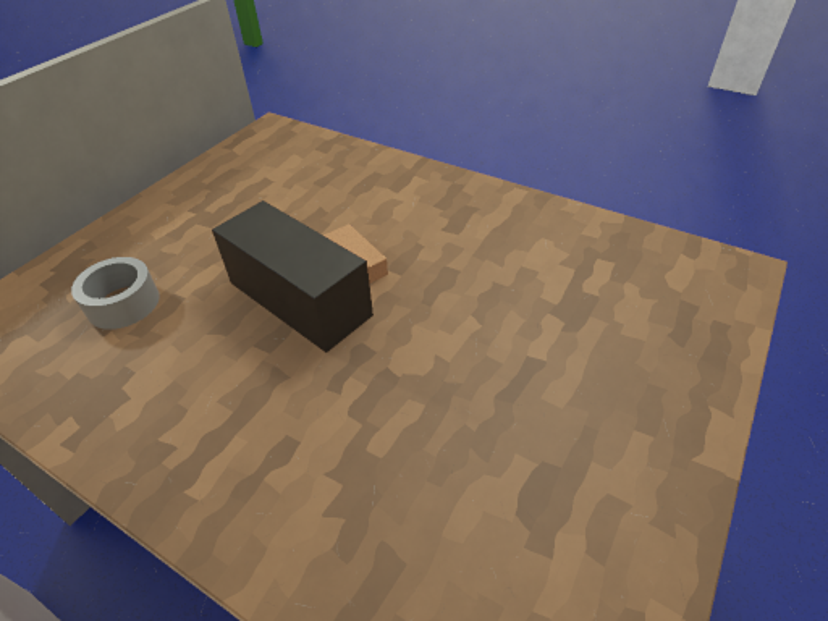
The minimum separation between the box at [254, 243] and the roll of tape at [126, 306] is 4.2 inches.
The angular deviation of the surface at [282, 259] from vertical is 90°.
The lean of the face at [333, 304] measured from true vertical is 0°.
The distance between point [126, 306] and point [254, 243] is 8.1 inches.
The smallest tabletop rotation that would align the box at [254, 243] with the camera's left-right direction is 41°.
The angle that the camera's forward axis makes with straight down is 44°.
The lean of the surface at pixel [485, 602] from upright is 90°.
